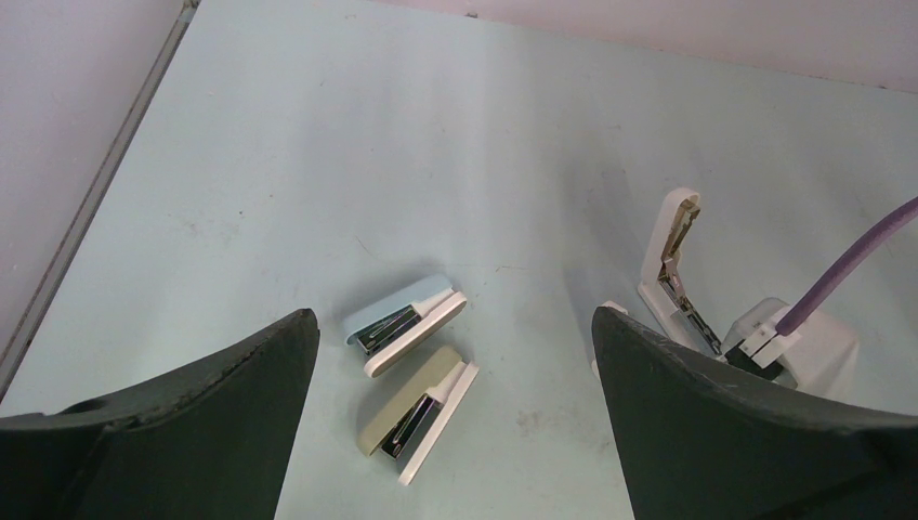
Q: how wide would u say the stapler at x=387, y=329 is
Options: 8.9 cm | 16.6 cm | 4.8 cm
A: 4.8 cm
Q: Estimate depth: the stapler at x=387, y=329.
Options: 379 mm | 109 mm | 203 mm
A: 379 mm
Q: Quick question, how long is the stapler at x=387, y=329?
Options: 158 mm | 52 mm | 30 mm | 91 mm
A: 91 mm
